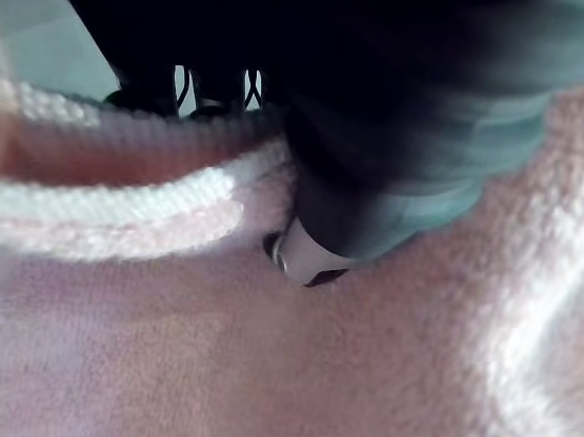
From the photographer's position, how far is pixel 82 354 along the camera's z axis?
117 mm

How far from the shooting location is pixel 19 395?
119 mm

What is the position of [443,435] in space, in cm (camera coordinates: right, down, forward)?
(5.0, 7.2, 10.6)

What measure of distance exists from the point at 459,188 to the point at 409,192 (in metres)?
0.01

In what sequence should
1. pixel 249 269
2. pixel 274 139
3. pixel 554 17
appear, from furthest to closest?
pixel 249 269
pixel 274 139
pixel 554 17

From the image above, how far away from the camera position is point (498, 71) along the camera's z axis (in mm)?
47

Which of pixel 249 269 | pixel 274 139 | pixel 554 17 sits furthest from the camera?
pixel 249 269

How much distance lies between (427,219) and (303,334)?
68 millimetres

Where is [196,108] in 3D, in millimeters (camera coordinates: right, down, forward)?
(-35, -40, 114)

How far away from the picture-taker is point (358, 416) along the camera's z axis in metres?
0.11

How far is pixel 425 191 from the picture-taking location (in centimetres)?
8.1

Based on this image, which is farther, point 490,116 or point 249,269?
point 249,269

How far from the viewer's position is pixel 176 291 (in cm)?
12.8

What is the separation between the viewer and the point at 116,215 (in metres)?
0.10

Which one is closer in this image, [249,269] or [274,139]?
[274,139]

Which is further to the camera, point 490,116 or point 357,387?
point 357,387

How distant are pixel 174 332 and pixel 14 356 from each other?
0.193 feet

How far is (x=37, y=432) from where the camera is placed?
120mm

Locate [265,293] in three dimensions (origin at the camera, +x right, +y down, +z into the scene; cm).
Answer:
(-1.1, 3.2, 13.3)

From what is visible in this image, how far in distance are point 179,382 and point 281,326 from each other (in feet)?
0.15

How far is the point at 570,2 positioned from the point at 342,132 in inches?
1.50

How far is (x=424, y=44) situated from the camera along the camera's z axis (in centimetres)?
4.7

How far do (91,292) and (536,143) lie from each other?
0.15 meters
